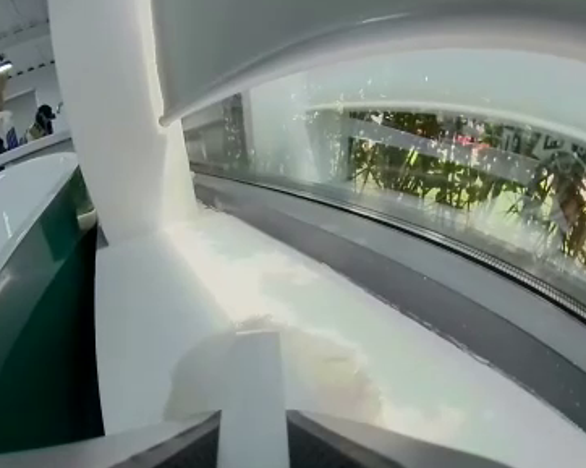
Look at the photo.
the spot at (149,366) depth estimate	6.4 inches
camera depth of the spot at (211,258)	12.7 inches
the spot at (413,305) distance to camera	8.2 inches
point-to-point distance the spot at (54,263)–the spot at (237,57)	15.2 inches
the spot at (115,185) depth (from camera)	15.0 inches
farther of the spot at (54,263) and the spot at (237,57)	the spot at (54,263)
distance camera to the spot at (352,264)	10.2 inches
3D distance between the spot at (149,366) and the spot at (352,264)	8.7 inches
